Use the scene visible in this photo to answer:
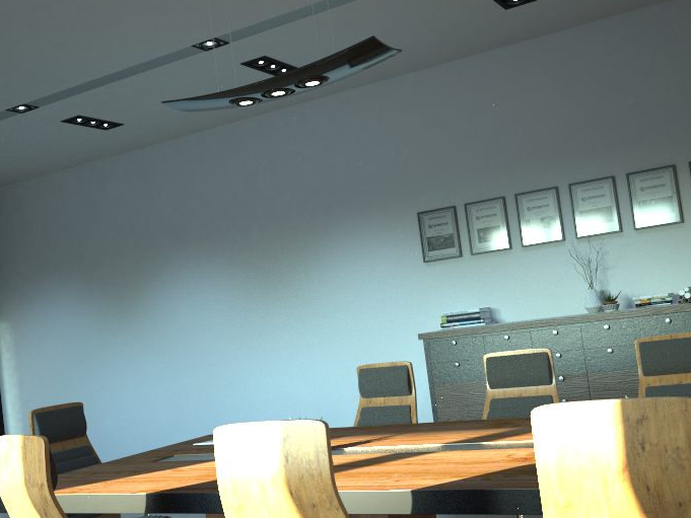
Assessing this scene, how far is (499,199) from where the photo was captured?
8305mm

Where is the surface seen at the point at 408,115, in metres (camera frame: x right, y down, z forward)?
(0.60, -1.38, 8.75)

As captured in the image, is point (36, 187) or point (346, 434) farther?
point (36, 187)

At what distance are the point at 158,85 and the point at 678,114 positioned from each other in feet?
14.5

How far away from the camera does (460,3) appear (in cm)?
701

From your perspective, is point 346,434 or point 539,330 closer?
point 346,434

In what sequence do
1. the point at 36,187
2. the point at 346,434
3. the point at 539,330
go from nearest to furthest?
the point at 346,434, the point at 539,330, the point at 36,187

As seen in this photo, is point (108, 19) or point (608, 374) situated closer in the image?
point (108, 19)

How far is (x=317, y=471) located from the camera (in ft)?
8.25

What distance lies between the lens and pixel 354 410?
8998 mm

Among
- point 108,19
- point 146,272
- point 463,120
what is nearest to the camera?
point 108,19

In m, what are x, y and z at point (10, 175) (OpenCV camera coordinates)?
(-4.12, -1.03, 10.84)

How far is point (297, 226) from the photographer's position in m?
9.32

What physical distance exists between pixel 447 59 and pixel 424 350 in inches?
107

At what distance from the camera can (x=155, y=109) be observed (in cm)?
879

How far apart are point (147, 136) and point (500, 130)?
12.7 feet

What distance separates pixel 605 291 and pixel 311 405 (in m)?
3.16

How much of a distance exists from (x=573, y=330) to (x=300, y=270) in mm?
3079

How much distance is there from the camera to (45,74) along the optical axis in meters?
7.24

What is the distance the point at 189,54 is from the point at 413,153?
2.49 meters

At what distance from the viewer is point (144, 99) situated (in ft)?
27.5

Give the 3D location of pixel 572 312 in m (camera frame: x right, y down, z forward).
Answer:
(1.98, 0.47, 8.01)

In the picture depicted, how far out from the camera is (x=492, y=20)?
7.54m
